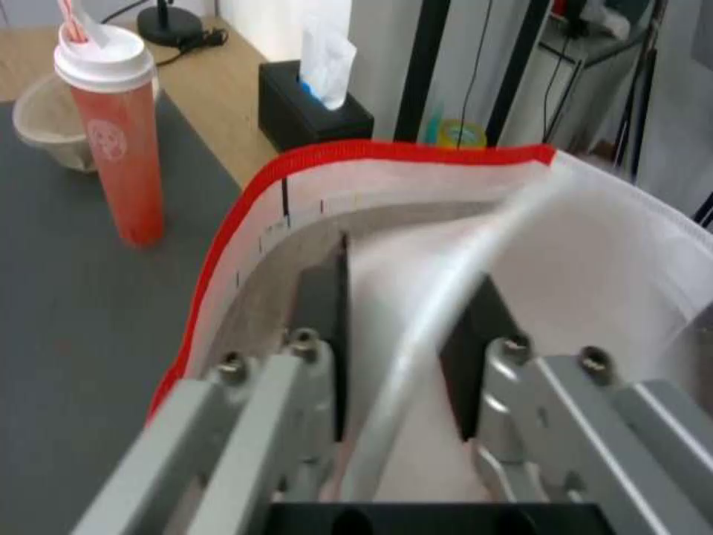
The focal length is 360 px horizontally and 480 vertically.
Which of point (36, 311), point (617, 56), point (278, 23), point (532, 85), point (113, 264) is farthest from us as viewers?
point (617, 56)

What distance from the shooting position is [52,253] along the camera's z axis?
0.46 metres

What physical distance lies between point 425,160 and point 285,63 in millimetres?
612

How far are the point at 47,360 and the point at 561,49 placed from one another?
1.65 metres

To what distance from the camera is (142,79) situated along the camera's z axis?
0.38m

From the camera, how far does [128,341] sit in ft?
1.33

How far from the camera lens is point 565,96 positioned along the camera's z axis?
142.6 centimetres

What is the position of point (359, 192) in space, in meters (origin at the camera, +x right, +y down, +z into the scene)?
(0.001, -0.024, 0.155)

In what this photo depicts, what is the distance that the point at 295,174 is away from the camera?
14.9 centimetres

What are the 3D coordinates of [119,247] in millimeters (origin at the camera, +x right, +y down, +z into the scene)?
(-318, -20, 480)

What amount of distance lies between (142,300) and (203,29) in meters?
0.72

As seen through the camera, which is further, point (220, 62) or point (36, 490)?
point (220, 62)

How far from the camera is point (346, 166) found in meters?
0.15

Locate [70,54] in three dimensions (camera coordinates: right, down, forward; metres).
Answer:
(-0.283, -0.157, 0.353)

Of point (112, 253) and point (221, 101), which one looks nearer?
point (112, 253)

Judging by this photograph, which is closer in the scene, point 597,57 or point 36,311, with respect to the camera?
point 36,311

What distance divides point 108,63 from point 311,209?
0.34 metres

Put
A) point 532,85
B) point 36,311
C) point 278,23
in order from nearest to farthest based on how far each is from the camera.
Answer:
point 36,311, point 278,23, point 532,85

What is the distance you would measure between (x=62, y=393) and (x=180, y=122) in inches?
17.09

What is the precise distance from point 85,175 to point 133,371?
0.30m

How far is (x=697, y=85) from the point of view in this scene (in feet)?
6.49

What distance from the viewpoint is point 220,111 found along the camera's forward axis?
729 millimetres

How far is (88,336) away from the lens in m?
0.40
